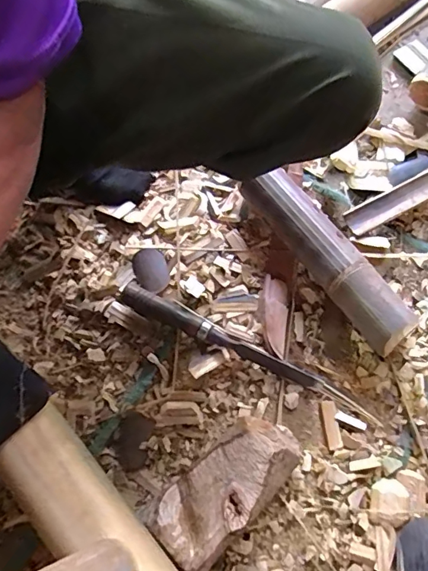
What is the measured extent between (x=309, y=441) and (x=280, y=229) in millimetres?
232

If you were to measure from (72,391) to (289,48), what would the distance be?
0.417 meters

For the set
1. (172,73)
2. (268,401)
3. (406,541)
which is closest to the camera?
(172,73)

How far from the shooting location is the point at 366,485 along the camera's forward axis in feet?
1.449

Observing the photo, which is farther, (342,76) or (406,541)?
(406,541)

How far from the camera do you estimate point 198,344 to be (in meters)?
0.532

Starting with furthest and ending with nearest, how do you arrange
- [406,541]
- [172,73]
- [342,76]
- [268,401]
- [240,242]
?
[240,242], [268,401], [406,541], [172,73], [342,76]

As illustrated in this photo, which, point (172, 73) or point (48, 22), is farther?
point (172, 73)

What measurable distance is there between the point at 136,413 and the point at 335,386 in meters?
0.214

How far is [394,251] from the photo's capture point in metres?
0.516

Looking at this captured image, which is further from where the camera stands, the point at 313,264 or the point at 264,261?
the point at 264,261

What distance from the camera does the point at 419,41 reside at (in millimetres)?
609

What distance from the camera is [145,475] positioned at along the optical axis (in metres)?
0.497

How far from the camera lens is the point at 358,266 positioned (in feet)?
1.513

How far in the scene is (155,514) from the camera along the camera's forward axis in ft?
1.416

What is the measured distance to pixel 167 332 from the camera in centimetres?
54.1

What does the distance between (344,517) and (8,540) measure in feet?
1.095

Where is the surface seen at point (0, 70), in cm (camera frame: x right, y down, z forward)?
(-10.4, -10.9, 25.0)

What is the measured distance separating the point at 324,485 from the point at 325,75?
380 mm

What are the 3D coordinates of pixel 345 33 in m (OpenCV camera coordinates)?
(0.095, -0.181, 0.312)

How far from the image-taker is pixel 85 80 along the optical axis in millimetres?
399

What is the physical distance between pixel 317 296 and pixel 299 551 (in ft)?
0.848

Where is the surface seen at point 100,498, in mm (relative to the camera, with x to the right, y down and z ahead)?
(-91, 180, 413)
